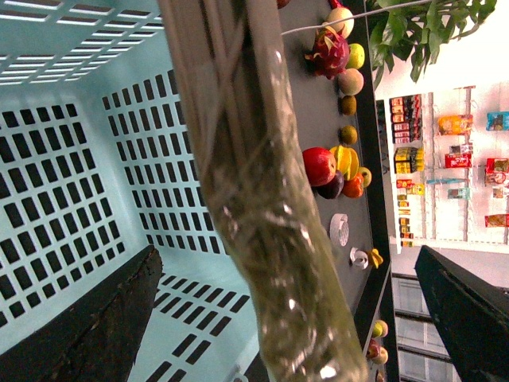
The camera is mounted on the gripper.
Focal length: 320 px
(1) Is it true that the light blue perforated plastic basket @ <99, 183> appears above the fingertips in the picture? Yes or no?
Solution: Yes.
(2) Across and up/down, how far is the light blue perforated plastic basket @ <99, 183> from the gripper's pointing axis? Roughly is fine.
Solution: It's 18 cm to the left and 10 cm down in the gripper's frame.
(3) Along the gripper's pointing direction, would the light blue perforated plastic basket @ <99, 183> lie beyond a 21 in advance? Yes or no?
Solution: No
